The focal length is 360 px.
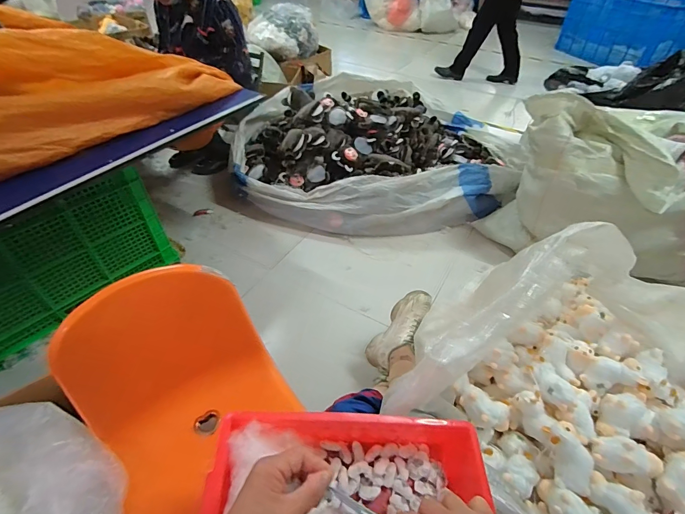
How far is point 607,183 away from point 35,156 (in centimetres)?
157.1

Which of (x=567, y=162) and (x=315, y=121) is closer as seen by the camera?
(x=567, y=162)

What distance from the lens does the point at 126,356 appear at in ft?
1.921

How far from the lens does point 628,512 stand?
0.699 m

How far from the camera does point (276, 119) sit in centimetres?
186.8

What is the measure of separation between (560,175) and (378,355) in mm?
850

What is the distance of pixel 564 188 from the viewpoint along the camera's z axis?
119.1 centimetres

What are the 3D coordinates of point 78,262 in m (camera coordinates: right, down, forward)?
(-0.801, 0.016, 1.089)

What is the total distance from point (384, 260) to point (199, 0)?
4.293ft

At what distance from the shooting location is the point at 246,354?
2.333ft

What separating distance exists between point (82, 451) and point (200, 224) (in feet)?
3.539

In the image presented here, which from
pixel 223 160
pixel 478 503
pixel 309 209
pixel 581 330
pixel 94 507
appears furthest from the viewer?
pixel 223 160

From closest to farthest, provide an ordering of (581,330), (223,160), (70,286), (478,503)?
(478,503) < (581,330) < (70,286) < (223,160)

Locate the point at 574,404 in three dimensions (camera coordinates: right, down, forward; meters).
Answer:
(0.514, 0.327, 0.795)

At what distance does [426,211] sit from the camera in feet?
4.876

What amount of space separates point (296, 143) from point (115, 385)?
1.182 m

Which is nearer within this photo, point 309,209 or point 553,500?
point 553,500

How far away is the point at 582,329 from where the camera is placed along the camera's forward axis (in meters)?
0.969

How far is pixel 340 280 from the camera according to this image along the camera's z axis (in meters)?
1.375

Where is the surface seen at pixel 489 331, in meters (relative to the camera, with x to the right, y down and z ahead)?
(0.255, 0.130, 0.623)

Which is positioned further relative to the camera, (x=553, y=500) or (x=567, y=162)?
(x=567, y=162)

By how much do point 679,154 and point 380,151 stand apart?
1041 millimetres

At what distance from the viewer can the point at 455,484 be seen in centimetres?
55.3
